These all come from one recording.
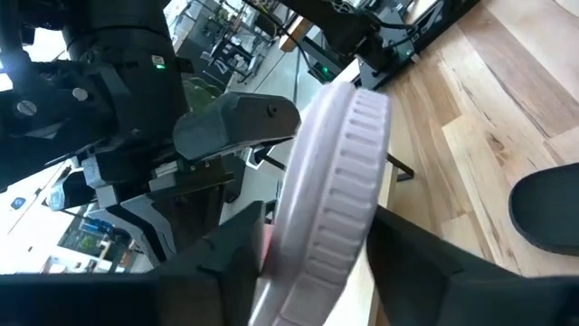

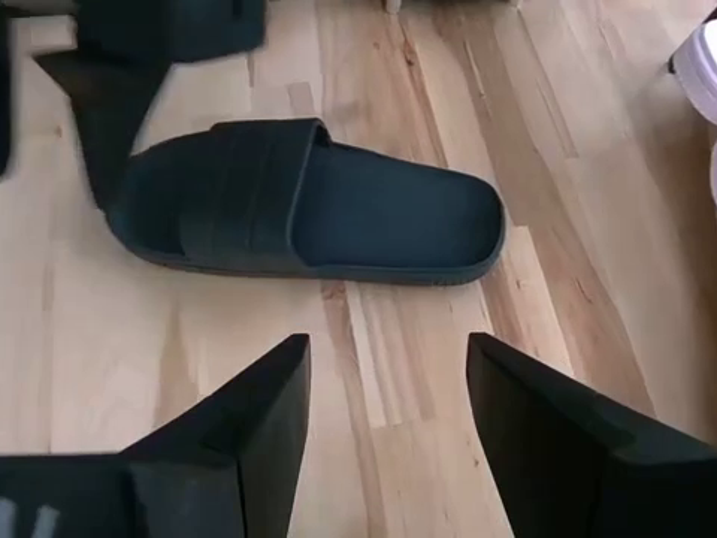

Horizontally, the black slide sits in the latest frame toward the left.
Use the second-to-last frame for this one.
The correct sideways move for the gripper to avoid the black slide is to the left.
